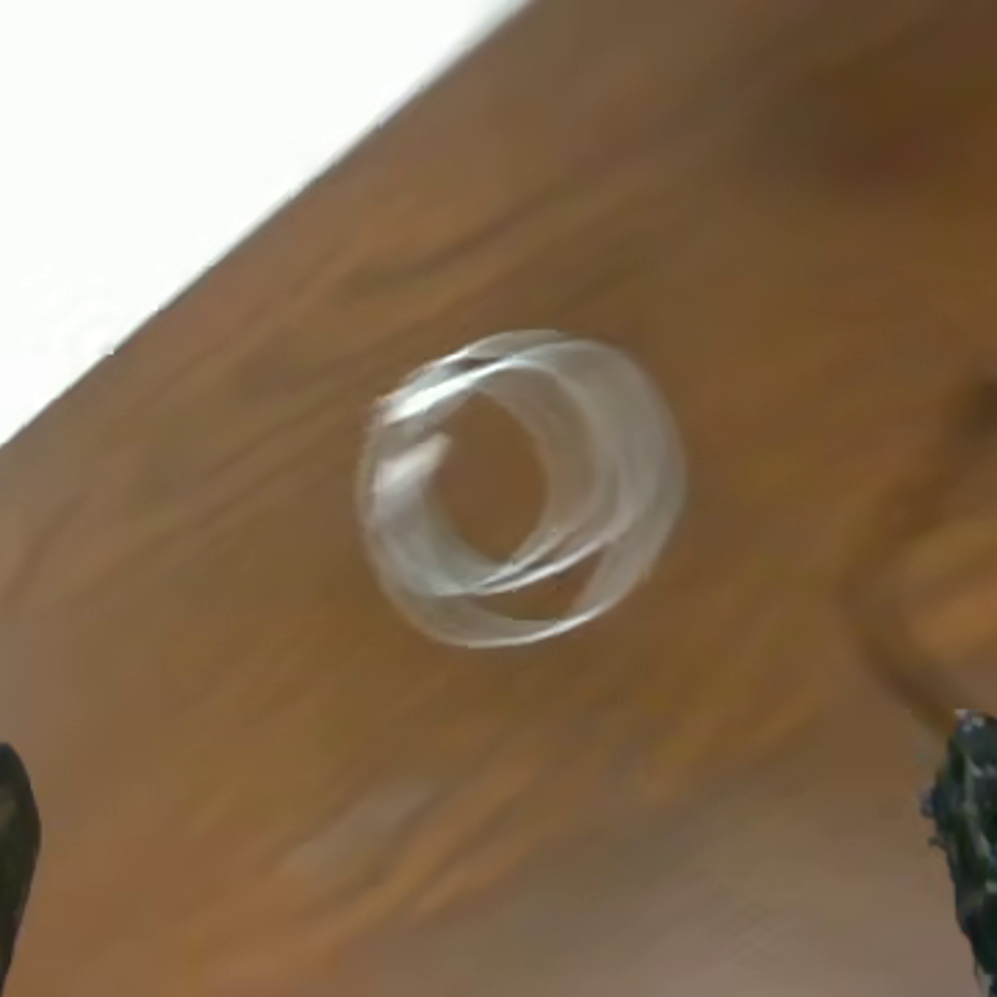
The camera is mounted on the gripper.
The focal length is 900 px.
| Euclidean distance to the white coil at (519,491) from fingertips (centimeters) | 30 |
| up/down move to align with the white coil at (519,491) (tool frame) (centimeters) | down 9 |
